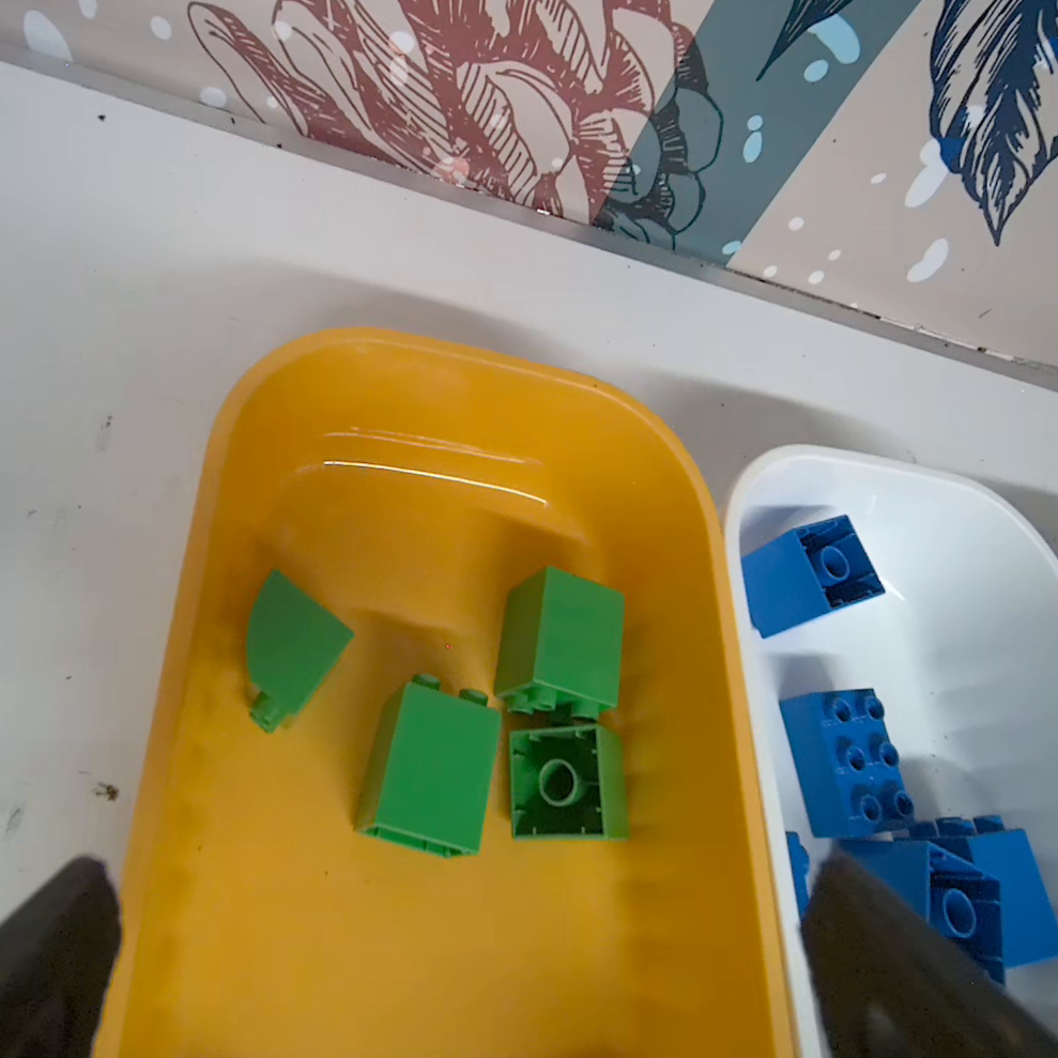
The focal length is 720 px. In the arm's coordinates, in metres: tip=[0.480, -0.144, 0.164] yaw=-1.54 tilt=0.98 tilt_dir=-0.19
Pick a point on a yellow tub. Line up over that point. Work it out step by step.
Yellow tub: pixel (349, 984)
Where the gripper would land: (295, 887)
Error right in the picture ≈ 0.017 m
Error up in the picture ≈ -0.024 m
Picture right, in the arm's axes = (cos(yaw), sin(yaw)) = (cos(-1.54), sin(-1.54)) = (0.031, -1.000)
Picture up, in the arm's axes = (-sin(yaw), cos(yaw)) = (1.000, 0.031)
Move = error right * picture right + error up * picture up = 0.017 * (0.031, -1.000) + (-0.024) * (1.000, 0.031) = (-0.023, -0.018) m
New position = tip + move = (0.480, -0.144) + (-0.023, -0.018) = (0.457, -0.162) m
Length of the move = sqrt((-0.023)^2 + (-0.018)^2) = 0.029 m
Lined up before moving (within 0.02 m)? 0.029 >= 0.02, so no
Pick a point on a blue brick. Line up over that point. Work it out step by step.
Blue brick: pixel (984, 842)
Where the gripper would land: (295, 887)
Error right in the picture ≈ 0.240 m
Error up in the picture ≈ 0.012 m
Picture right, in the arm's axes = (cos(yaw), sin(yaw)) = (cos(-1.54), sin(-1.54)) = (0.031, -1.000)
Picture up, in the arm's axes = (-sin(yaw), cos(yaw)) = (1.000, 0.031)
Move = error right * picture right + error up * picture up = 0.240 * (0.031, -1.000) + 0.012 * (1.000, 0.031) = (0.019, -0.240) m
New position = tip + move = (0.480, -0.144) + (0.019, -0.240) = (0.499, -0.384) m
Length of the move = sqrt(0.019^2 + (-0.240)^2) = 0.241 m
Lined up before moving (within 0.02 m)? 0.241 >= 0.02, so no
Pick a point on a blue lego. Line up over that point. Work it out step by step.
Blue lego: pixel (813, 569)
Where the gripper would land: (295, 887)
Error right in the picture ≈ 0.183 m
Error up in the picture ≈ 0.101 m
Picture right, in the arm's axes = (cos(yaw), sin(yaw)) = (cos(-1.54), sin(-1.54)) = (0.031, -1.000)
Picture up, in the arm's axes = (-sin(yaw), cos(yaw)) = (1.000, 0.031)
Move = error right * picture right + error up * picture up = 0.183 * (0.031, -1.000) + 0.101 * (1.000, 0.031) = (0.107, -0.180) m
New position = tip + move = (0.480, -0.144) + (0.107, -0.180) = (0.587, -0.324) m
Length of the move = sqrt(0.107^2 + (-0.180)^2) = 0.209 m
Lined up before moving (within 0.02 m)? 0.209 >= 0.02, so no
